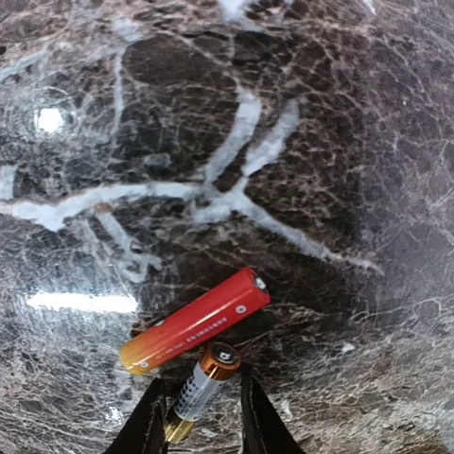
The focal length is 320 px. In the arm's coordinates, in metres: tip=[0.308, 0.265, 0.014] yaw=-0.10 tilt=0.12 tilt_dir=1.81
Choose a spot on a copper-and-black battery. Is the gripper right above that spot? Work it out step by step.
Copper-and-black battery: pixel (218, 364)
Where the gripper would land: (203, 392)
Offset right in the picture ≈ 0.004 m
Offset up in the picture ≈ 0.019 m
Picture right, in the arm's axes = (cos(yaw), sin(yaw)) = (cos(-0.10), sin(-0.10)) = (0.995, -0.100)
Picture up, in the arm's axes = (-sin(yaw), cos(yaw)) = (0.100, 0.995)
Move = offset right × picture right + offset up × picture up = 0.004 × (0.995, -0.100) + 0.019 × (0.100, 0.995) = (0.006, 0.019) m
Goal = tip + move = (0.308, 0.265) + (0.006, 0.019) = (0.314, 0.284) m
Distance to move = √(0.006² + 0.019²) = 0.01992 m
Lined up (within 0.02 m)? 0.01992 < 0.02, so yes
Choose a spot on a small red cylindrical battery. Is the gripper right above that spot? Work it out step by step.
Small red cylindrical battery: pixel (241, 295)
Where the gripper would land: (203, 392)
Offset right in the picture ≈ 0.009 m
Offset up in the picture ≈ 0.042 m
Picture right, in the arm's axes = (cos(yaw), sin(yaw)) = (cos(-0.10), sin(-0.10)) = (0.995, -0.100)
Picture up, in the arm's axes = (-sin(yaw), cos(yaw)) = (0.100, 0.995)
Move = offset right × picture right + offset up × picture up = 0.009 × (0.995, -0.100) + 0.042 × (0.100, 0.995) = (0.013, 0.041) m
Goal = tip + move = (0.308, 0.265) + (0.013, 0.041) = (0.321, 0.306) m
Distance to move = √(0.013² + 0.041²) = 0.043 m
Lined up (within 0.02 m)? 0.043 ≥ 0.02, so no
